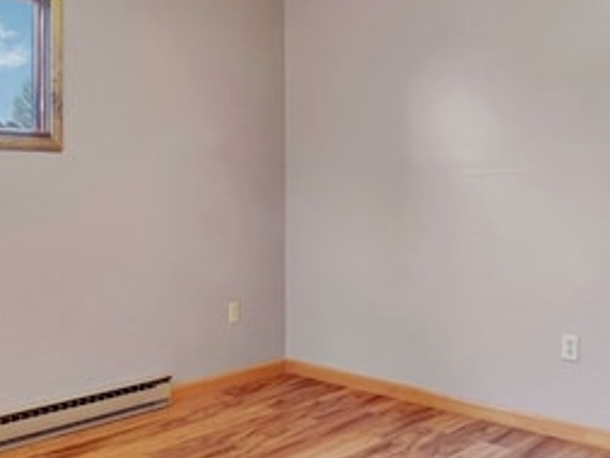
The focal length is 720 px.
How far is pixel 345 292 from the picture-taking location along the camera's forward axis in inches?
171

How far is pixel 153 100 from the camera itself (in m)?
3.70

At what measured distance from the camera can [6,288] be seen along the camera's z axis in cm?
306

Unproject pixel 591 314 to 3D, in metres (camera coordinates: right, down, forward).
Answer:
(1.27, 0.37, 3.54)

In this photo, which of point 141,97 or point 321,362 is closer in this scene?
point 141,97

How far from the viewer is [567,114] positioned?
3557mm

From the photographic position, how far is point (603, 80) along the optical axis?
136 inches

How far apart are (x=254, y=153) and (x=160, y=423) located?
1.67 m

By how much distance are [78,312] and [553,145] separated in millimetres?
2392

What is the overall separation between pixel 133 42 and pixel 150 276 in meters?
1.23

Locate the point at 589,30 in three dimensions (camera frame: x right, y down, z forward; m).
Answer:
(1.27, -0.92, 3.46)

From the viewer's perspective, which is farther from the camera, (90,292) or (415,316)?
(415,316)

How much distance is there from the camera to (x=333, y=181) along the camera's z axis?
436 centimetres

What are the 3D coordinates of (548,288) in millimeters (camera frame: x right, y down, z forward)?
(1120, 266, 3656)

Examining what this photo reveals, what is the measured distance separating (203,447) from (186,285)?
0.98 metres

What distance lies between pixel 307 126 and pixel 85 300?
178 cm

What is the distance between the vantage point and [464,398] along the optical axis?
3.93 metres

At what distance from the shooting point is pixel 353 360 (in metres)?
4.33

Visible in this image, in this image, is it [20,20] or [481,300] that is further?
[481,300]

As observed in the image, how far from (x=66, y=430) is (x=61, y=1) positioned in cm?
201

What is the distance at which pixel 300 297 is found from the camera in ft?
15.0
